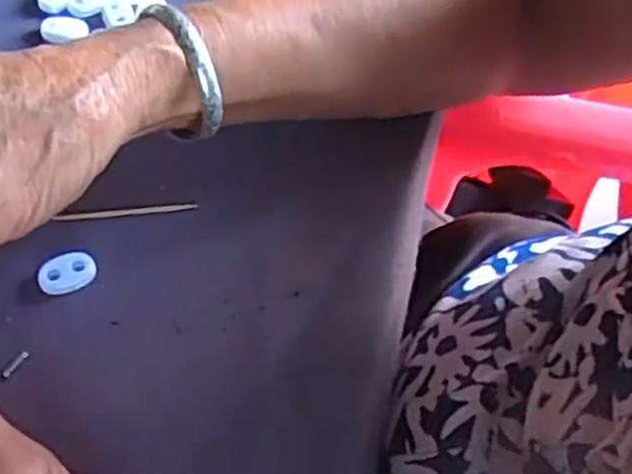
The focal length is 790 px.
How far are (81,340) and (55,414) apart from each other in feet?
0.102

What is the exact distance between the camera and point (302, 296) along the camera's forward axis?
0.326m

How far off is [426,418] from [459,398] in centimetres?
1.6

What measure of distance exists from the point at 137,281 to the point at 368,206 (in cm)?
10.9

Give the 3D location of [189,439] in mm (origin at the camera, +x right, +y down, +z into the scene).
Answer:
(-46, 74, 289)

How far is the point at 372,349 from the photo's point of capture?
1.032 ft

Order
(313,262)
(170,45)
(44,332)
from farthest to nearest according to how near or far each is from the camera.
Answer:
1. (313,262)
2. (44,332)
3. (170,45)

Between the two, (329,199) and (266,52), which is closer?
(266,52)

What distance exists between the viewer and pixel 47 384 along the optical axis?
0.963 ft

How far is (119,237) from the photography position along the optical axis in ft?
1.078

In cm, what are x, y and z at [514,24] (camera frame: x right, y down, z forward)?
(9.0, -9.6, 35.7)

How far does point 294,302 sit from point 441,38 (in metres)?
0.134

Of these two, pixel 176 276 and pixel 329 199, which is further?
pixel 329 199

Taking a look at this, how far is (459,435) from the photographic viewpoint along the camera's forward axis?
290 millimetres

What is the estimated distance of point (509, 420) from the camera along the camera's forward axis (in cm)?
29.3

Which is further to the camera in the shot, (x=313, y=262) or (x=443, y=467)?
(x=313, y=262)

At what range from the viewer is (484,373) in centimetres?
30.3

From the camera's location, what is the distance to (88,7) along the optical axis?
397mm

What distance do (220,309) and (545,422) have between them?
0.424ft

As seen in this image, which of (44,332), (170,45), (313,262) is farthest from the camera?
(313,262)

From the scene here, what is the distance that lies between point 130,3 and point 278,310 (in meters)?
0.189

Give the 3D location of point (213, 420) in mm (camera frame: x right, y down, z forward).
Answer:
(-38, 68, 293)

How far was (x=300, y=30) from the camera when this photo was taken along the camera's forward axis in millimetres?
308
